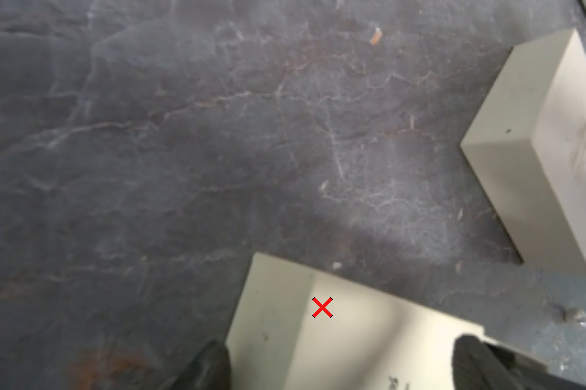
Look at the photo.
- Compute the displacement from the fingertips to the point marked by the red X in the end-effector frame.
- 0.4 centimeters left, then 1.8 centimeters up, then 0.0 centimeters forward.
